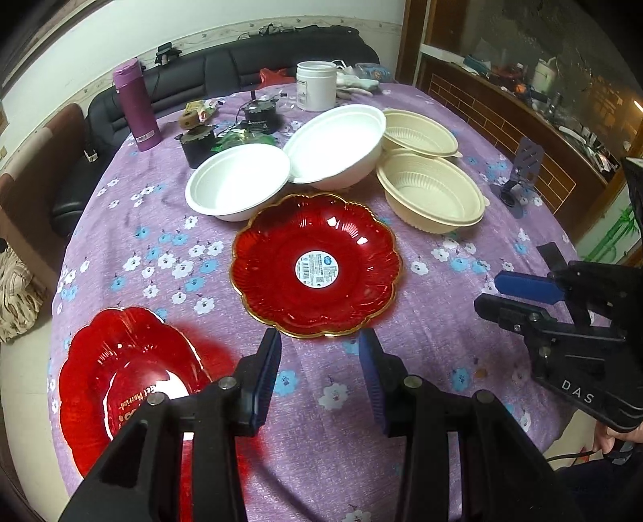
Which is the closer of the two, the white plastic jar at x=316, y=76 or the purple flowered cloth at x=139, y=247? the purple flowered cloth
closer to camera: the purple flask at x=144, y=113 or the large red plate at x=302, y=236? the large red plate
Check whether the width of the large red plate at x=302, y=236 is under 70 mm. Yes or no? no
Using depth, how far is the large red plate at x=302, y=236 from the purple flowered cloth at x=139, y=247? about 223 mm
